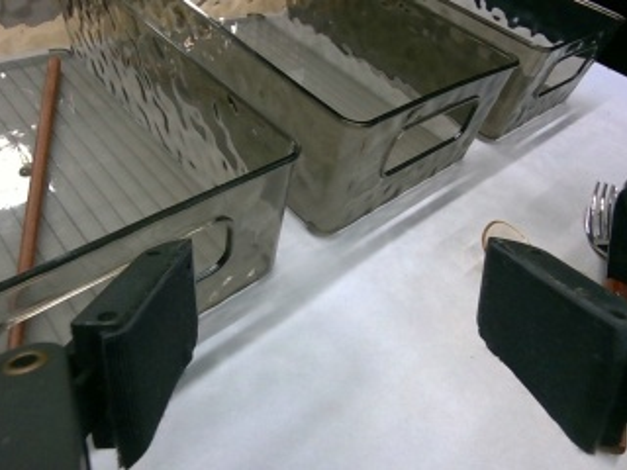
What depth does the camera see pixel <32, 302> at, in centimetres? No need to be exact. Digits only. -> 12
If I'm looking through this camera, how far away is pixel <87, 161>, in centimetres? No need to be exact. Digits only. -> 24
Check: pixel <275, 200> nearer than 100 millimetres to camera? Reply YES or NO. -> NO
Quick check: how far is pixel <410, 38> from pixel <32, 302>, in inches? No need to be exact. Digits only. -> 12
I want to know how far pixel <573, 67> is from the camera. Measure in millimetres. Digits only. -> 349
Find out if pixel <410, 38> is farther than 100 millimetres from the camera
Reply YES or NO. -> YES
